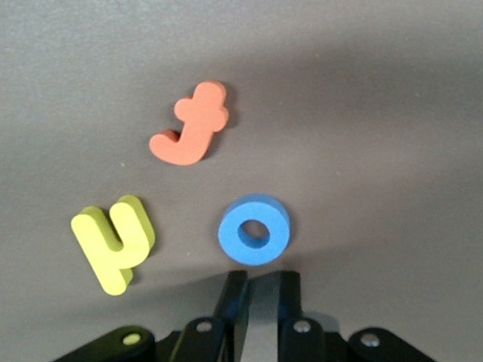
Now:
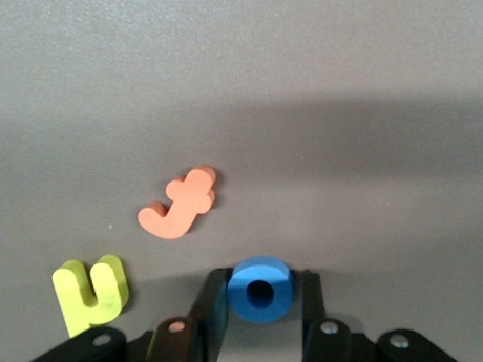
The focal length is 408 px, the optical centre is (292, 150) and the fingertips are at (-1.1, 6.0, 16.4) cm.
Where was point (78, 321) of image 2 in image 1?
[107, 268]
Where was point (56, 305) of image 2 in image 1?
[81, 256]
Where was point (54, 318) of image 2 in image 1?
[82, 270]
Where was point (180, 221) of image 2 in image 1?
[195, 144]
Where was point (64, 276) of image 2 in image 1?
[84, 224]
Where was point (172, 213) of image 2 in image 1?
[185, 135]
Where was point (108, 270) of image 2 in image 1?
[129, 209]
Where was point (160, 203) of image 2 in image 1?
[170, 130]
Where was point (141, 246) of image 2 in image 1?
[158, 180]
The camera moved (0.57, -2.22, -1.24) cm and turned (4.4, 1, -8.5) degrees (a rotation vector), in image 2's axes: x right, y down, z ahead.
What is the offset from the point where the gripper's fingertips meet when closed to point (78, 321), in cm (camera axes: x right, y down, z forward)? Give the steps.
Same point in image 1: (107, 268)
Lens distortion: small
Corrected for the turn = (107, 268) rotated by (-4.4, -1, 8.5) degrees = (76, 273)
Disparity in y = 273 − 321 = -48 px
Pixels from centre = 273 − 150 = 123 px
Depth = (focal length × move down − pixels from centre × move ahead) / disparity = (408 × (-2.22) − 123 × (-1.24)) / (-48) = (-905.76 − (-152.52)) / (-48) = -753.24 / (-48) = 15.7 cm
Right of the camera ≈ -8.4 cm
Down from the camera ≈ 6.7 cm
From the fingertips = (right, down, depth) − fingertips = (-8.4, 6.7, 15.7) − (-1.1, 6.0, 16.4) = (-7.3, 0.7, -0.7) cm
Between the fingers? no
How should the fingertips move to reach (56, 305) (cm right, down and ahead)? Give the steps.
Same point in image 1: (81, 256)
Lens distortion: small
Corrected for the turn = (81, 256) rotated by (-4.4, -1, 8.5) degrees = (51, 257)
Disparity in y = 257 − 305 = -48 px
Pixels from centre = 257 − 150 = 107 px
Depth = (focal length × move down − pixels from centre × move ahead) / disparity = (408 × (-2.22) − 107 × (-1.24)) / (-48) = (-905.76 − (-132.68)) / (-48) = -773.08 / (-48) = 16.1 cm
Right of the camera = (x − centre x) × depth / focal length = (56 − 292) × 16.1 / 408 = -9.3 cm
Down from the camera = (y − centre y) × depth / focal length = (305 − 150) × 16.1 / 408 = 6.1 cm
From the fingertips = (right, down, depth) − fingertips = (-9.3, 6.1, 16.1) − (-1.1, 6.0, 16.4) = (-8.2, 0.1, -0.3) cm
Between the fingers? no
